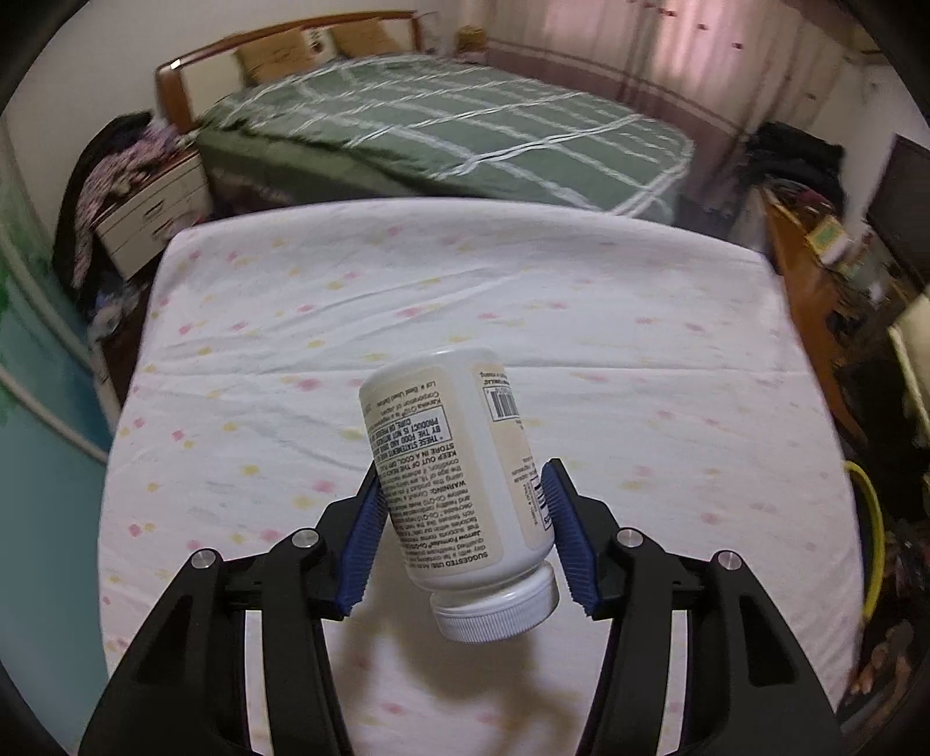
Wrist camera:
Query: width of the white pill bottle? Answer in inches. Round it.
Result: 2 inches
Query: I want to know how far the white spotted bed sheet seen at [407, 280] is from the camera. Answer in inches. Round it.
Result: 9 inches
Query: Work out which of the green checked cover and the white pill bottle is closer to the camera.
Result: the white pill bottle
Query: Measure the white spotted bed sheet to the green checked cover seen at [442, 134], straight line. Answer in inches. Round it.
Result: 34 inches
